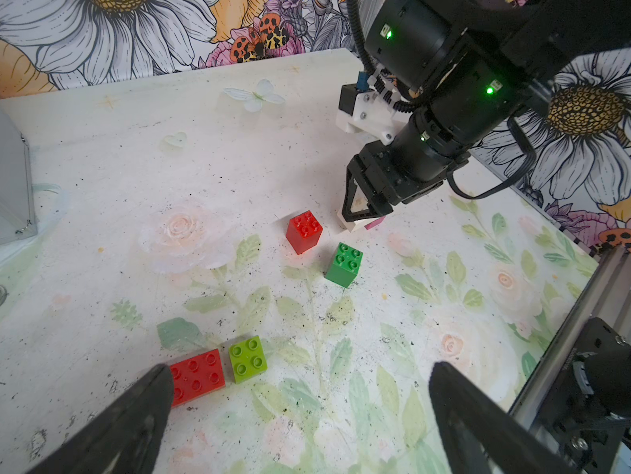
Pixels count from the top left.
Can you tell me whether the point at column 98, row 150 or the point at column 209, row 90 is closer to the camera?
It's the point at column 98, row 150.
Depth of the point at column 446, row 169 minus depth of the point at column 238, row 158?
Around -15.0 cm, I think.
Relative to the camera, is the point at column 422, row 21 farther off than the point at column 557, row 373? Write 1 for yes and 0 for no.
0
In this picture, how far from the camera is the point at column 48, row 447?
Looks like 20.6 cm.
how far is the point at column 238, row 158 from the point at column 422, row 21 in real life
Estimated: 29.9 cm.
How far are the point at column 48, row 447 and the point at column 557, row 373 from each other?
Straight line: 52.4 cm.
